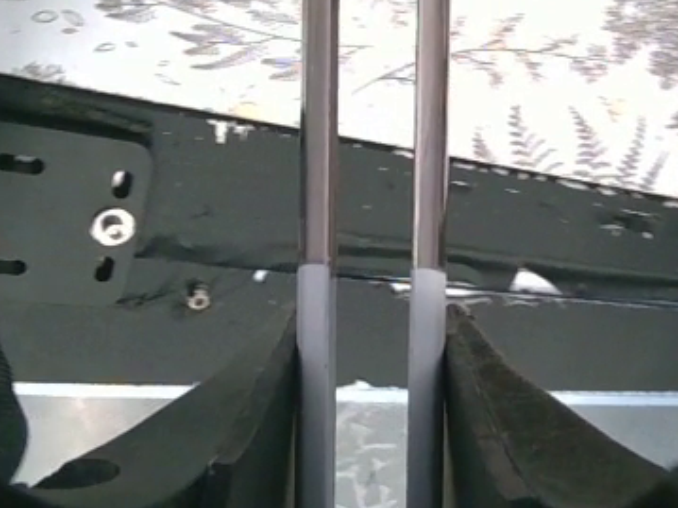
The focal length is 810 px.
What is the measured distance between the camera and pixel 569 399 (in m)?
0.454

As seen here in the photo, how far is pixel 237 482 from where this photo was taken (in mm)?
81

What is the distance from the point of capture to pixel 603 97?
0.360 metres

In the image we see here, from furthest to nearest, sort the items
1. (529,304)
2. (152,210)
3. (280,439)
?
(529,304) > (152,210) > (280,439)

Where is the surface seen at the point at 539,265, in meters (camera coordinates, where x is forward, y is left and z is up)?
(0.396, -0.099, -0.005)

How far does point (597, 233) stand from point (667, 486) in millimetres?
378

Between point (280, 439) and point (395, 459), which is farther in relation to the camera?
point (395, 459)

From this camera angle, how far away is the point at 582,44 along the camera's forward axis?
34.2 cm

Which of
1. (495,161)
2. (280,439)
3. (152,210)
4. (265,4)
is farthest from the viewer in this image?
(495,161)

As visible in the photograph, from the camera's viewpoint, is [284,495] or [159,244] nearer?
[284,495]

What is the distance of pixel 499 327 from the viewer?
1.330ft

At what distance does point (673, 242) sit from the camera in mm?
423

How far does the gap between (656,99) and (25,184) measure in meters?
0.276

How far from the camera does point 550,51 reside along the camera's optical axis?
0.339 metres

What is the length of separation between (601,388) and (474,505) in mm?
392

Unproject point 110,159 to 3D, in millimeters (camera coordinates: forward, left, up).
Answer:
(292, 81, 34)

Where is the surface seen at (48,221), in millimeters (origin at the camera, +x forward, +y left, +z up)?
(295, 103, 12)

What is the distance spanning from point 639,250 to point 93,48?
0.937ft

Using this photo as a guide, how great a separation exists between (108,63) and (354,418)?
0.208 meters

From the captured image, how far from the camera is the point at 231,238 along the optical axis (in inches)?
13.06

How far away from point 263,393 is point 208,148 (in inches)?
8.62

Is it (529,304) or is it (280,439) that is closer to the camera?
(280,439)

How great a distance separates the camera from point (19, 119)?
0.281 metres
